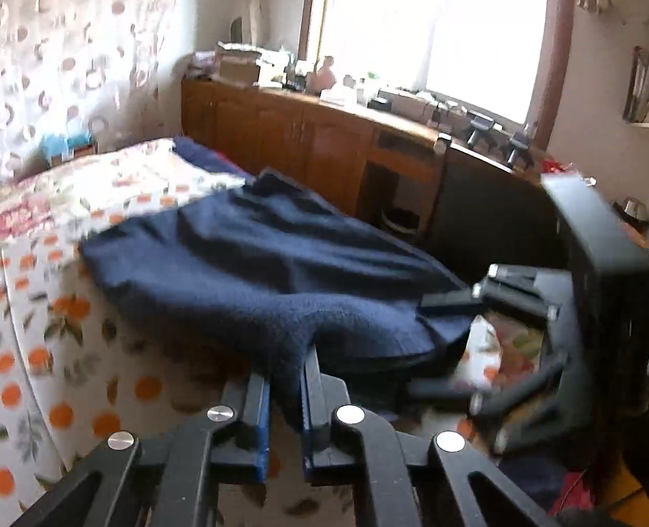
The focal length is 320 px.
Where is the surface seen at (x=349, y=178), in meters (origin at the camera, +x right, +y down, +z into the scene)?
(0.121, -0.385, 1.450)

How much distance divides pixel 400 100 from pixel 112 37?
1.68 meters

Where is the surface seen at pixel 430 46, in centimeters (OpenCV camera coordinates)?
(59.0, -112.4, 136.1)

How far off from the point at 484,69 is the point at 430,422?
5.523 ft

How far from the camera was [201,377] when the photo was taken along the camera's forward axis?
0.20 m

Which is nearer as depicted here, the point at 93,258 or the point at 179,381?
the point at 179,381

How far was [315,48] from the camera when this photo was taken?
5.545ft

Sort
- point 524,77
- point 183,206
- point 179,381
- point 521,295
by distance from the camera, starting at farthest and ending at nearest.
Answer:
point 524,77 > point 183,206 > point 179,381 > point 521,295

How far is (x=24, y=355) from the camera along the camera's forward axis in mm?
167

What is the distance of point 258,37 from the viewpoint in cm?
171.6

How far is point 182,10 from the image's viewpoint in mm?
1509

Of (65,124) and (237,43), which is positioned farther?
(237,43)

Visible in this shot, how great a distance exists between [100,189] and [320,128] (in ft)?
3.21

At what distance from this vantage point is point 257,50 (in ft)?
4.79

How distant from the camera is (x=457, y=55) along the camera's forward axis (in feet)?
4.32

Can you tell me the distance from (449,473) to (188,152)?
141.9 centimetres

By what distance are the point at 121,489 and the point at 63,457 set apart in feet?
0.54

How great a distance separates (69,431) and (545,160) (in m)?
1.59

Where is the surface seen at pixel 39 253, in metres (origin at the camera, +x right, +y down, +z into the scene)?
(-0.314, -0.015, 0.258)

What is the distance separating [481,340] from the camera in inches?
11.53

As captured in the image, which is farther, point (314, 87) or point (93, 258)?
point (314, 87)

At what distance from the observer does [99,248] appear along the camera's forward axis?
10.32 inches

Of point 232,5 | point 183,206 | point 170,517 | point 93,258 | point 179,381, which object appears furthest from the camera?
point 232,5
